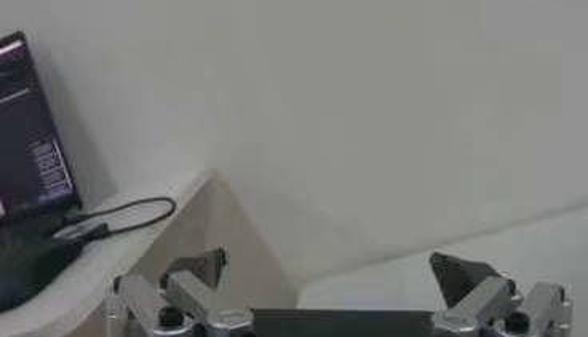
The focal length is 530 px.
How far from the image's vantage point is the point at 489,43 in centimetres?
61.8

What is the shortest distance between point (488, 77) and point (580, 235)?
212mm

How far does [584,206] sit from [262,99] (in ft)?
1.412

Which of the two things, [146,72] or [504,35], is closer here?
[504,35]

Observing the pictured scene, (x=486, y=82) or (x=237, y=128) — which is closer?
(x=486, y=82)

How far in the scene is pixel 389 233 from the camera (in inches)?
28.32

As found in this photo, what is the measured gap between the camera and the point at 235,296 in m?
0.800

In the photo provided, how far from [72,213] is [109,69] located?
7.88 inches

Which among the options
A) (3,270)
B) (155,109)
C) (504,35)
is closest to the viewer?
(3,270)

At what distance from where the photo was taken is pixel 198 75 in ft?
2.302

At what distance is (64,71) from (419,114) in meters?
0.492

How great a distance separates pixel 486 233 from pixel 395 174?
0.140 metres

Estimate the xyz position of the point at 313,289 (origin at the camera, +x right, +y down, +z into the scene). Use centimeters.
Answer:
(2.8, 16.7, 74.4)

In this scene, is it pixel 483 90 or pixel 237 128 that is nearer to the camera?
pixel 483 90

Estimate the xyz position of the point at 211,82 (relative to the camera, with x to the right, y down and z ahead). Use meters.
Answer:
(-0.110, -0.116, 0.701)

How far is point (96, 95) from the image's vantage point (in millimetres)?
740

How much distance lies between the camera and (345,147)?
693 mm

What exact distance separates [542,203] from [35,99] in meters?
0.686

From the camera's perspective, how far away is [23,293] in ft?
1.577

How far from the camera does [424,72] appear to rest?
64.3cm

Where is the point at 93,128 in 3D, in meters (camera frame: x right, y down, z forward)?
(-0.286, -0.058, 0.757)

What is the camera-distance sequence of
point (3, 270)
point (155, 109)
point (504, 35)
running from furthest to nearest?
point (155, 109), point (504, 35), point (3, 270)

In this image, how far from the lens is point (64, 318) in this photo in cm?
42.5
